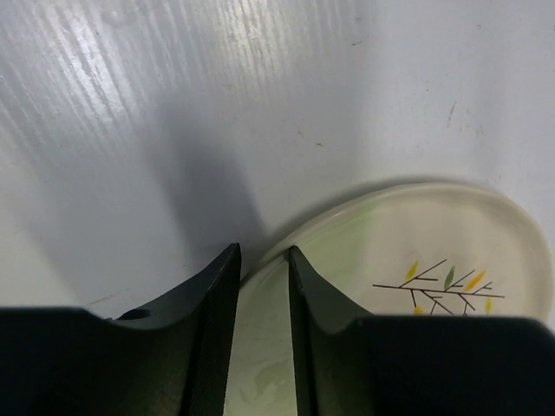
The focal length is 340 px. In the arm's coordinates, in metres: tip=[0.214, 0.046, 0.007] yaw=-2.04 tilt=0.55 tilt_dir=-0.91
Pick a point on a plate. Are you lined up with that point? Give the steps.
Plate: at (434, 243)
Going straight down, the gripper lands at: (262, 250)
Gap right in the image ≈ 0.085 m
Gap up in the image ≈ -0.005 m (measured parallel to the ground, though from here the point appears above the landing spot)
Image right, in the arm's axes = (cos(yaw), sin(yaw)) = (cos(-2.04), sin(-2.04)) = (-0.452, -0.892)
Image up, in the arm's axes = (-sin(yaw), cos(yaw)) = (0.892, -0.452)
Move = gap right × image right + gap up × image up = 0.085 × (-0.452, -0.892) + (-0.005) × (0.892, -0.452) = (-0.043, -0.074) m
Target = tip + move = (0.214, 0.046) + (-0.043, -0.074) = (0.171, -0.028) m
Distance to move = √((-0.043)² + (-0.074)²) = 0.086 m
Lined up (within 0.02 m)? 0.086 ≥ 0.02, so no
